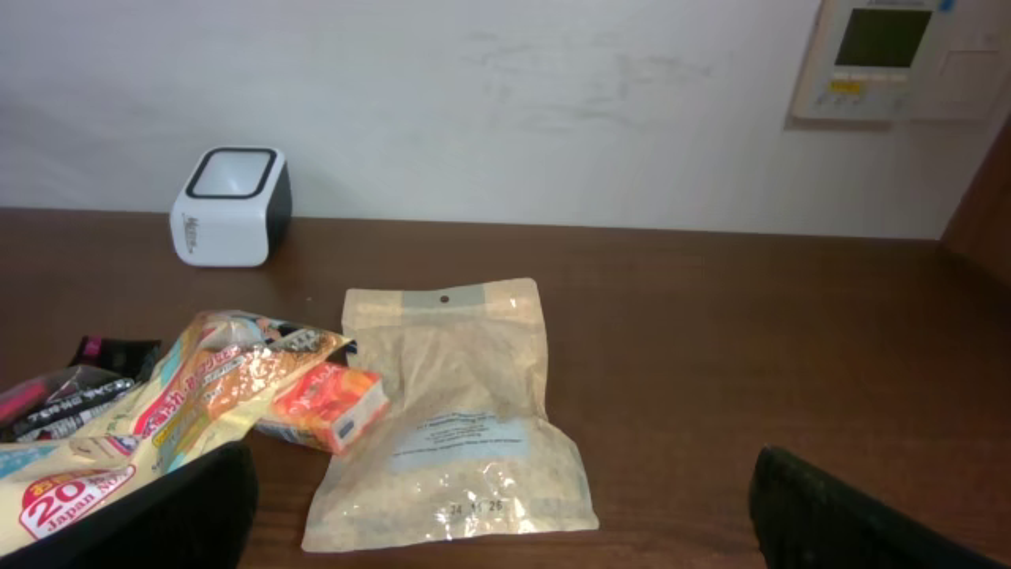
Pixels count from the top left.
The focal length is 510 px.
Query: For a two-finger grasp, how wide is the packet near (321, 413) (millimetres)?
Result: About 55 millimeters across.
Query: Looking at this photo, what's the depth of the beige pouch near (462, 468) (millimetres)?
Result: It's about 264 millimeters away.
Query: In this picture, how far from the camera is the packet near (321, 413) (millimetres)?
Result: It's 294 millimeters away.
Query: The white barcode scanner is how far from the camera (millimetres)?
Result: It's roughly 485 millimeters from the lens.
